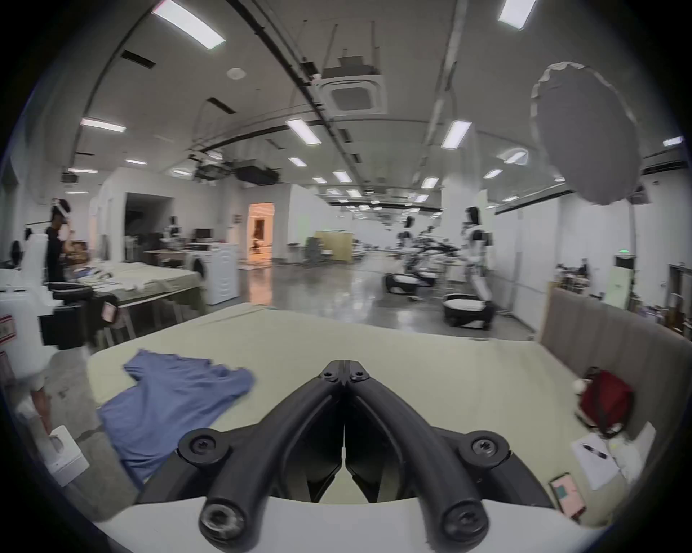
What margin of depth does the surface at x=460, y=177 have over the surface at x=309, y=290 (meters)? Round it. Reply in plain English.
Just about 0.9 m.

What margin of depth does the surface at x=333, y=307 have over the surface at x=227, y=322 (meters)? Round it. Reply in plain English.
Just about 2.0 m.

Give the depth of the surface at x=437, y=323 relative to the camera. Report lengths in meters. Round it. Reply in plain English.
2.4 m, roughly.

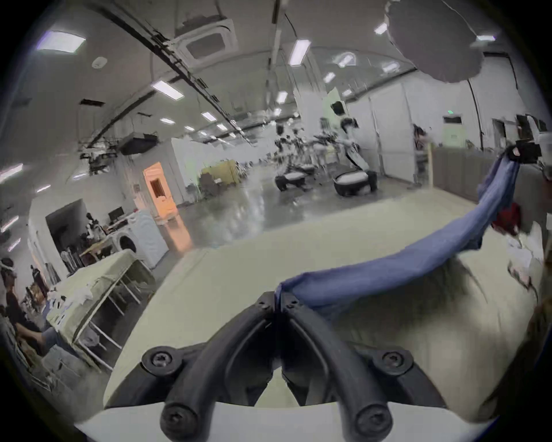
What margin of depth does the surface at x=339, y=137 have over the surface at x=406, y=235 (meters)? Round it. Reply in plain English.
Just about 1.5 m.

Give the depth of the surface at x=362, y=131 relative to the camera. Report lengths in meters. Round it. Reply in plain English.
3.1 m, roughly.

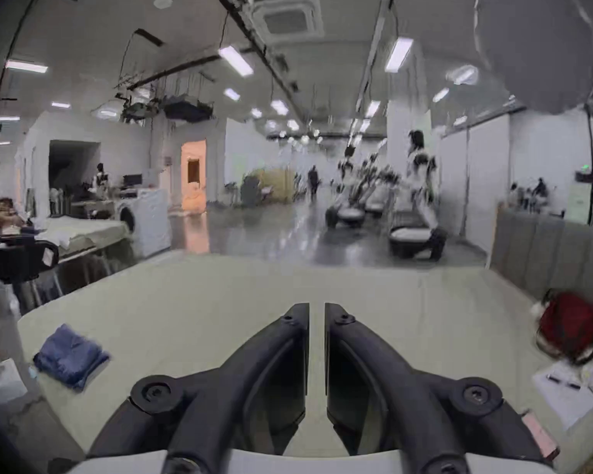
What margin of depth does the surface at x=271, y=131 have over the surface at x=410, y=227 (meters)? Round it. Reply in plain English.
Just about 5.0 m.

Give the depth of the surface at x=306, y=23 relative to the camera. Report lengths in meters. Round it. Reply in plain English.
2.1 m, roughly.

